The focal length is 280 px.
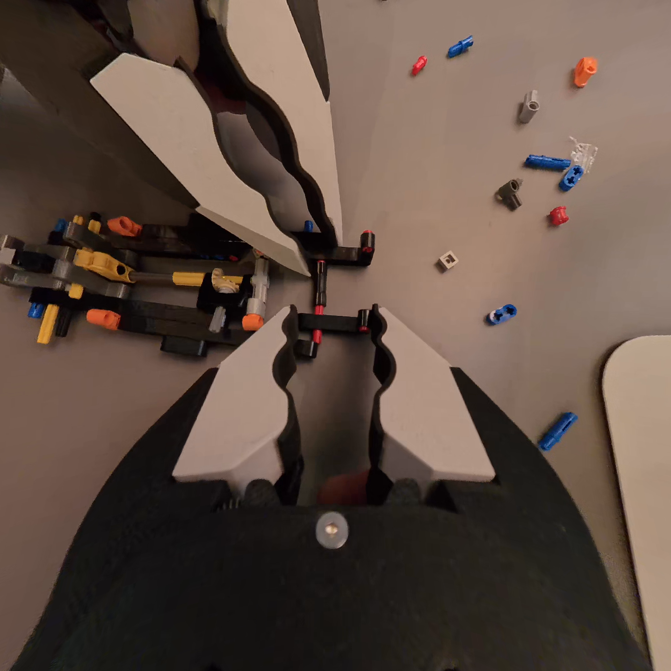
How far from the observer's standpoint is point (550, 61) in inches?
7.21

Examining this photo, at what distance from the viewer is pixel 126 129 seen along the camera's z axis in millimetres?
88

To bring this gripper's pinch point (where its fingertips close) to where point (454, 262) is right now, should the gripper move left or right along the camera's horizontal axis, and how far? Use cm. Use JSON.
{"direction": "right", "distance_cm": 6.5}

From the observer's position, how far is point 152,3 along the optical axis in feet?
0.284

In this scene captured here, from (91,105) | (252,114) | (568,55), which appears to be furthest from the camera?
(568,55)

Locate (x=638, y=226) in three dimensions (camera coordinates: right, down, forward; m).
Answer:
(0.176, -0.063, 0.163)

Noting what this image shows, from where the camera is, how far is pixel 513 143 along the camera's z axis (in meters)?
0.173

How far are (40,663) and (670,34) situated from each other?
386 millimetres

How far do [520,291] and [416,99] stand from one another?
138mm

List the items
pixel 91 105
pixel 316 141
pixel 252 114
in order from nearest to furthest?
pixel 91 105, pixel 316 141, pixel 252 114

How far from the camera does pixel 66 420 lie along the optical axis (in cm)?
14.7

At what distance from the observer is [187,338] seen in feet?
0.474

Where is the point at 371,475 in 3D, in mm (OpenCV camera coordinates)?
(18, 70, 141)

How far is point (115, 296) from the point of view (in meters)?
0.149

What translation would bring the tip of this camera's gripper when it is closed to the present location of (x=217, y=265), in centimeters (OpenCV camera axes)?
(-6.8, -2.5, 0.7)

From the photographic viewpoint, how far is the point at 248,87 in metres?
0.098

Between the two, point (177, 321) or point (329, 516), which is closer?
point (329, 516)

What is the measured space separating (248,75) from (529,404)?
0.188 metres

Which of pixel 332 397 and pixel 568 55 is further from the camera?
pixel 568 55

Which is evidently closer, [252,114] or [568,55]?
[252,114]

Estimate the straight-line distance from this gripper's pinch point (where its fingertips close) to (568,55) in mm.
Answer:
228

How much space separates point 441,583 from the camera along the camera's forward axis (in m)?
0.043

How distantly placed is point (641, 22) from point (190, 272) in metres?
0.333

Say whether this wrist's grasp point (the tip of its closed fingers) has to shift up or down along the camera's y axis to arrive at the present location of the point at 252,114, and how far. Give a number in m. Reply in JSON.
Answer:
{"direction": "up", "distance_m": 0.092}

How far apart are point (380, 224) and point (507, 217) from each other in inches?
2.94

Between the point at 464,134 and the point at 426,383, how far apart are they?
17.3cm

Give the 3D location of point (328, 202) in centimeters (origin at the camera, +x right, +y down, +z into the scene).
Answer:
(-0.3, -6.2, 13.2)
